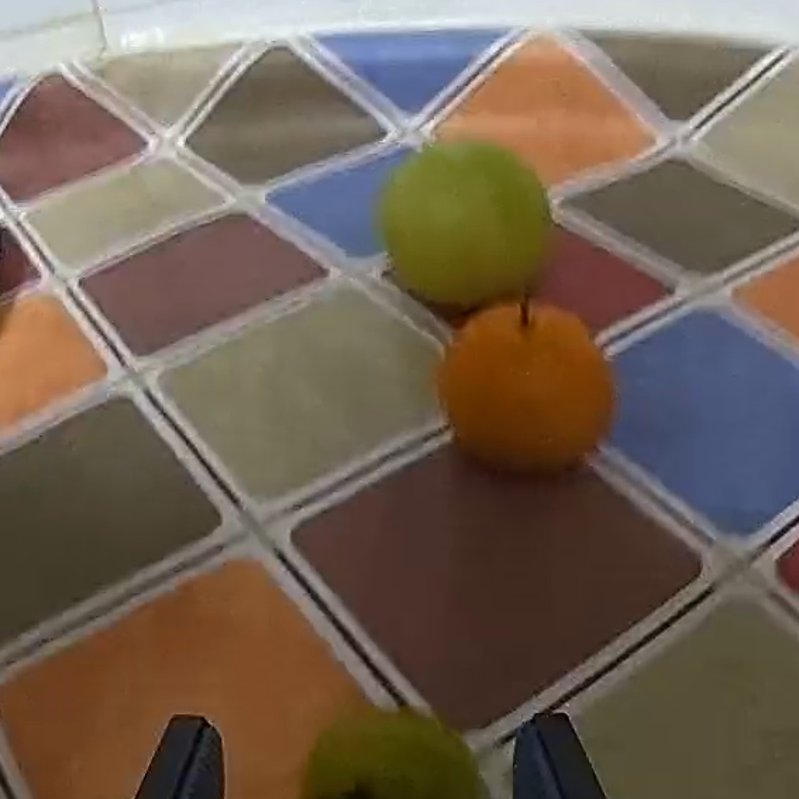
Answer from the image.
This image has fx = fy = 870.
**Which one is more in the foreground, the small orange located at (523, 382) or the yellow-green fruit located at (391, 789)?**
The closer one is the yellow-green fruit.

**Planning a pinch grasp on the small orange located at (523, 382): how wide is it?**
40 mm

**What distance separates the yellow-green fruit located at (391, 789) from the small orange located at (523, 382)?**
Around 94 mm.

